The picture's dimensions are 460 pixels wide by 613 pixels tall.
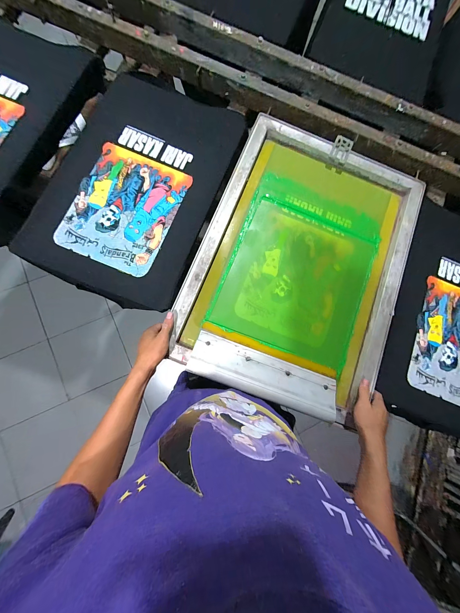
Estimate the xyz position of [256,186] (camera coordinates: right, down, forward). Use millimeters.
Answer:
(74, -335, 604)

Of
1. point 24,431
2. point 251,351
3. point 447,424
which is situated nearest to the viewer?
point 251,351

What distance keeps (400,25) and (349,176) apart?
65.1 cm

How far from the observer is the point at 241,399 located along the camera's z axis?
43.2 centimetres

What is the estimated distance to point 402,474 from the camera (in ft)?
4.83

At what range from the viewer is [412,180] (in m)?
0.62

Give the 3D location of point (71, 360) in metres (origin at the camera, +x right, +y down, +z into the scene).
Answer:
(-1.015, 0.348, 1.381)

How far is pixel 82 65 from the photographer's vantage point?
606 millimetres

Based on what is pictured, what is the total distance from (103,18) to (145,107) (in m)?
0.20

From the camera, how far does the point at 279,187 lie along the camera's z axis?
0.61m

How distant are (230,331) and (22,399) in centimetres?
164.5

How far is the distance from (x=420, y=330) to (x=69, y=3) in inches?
51.31

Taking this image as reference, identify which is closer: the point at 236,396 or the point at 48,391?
the point at 236,396

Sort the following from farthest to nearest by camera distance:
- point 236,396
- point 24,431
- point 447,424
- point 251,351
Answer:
point 24,431
point 447,424
point 251,351
point 236,396

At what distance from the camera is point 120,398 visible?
1.261ft

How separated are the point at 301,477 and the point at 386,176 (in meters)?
0.78

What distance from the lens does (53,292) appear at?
54.07 inches

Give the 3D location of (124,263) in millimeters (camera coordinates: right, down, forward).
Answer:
(-266, -109, 546)

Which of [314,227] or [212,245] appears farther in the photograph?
[314,227]

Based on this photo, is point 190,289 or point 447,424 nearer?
point 190,289

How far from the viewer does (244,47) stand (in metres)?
0.65

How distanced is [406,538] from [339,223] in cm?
183.7

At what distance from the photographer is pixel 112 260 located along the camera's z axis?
0.55 metres
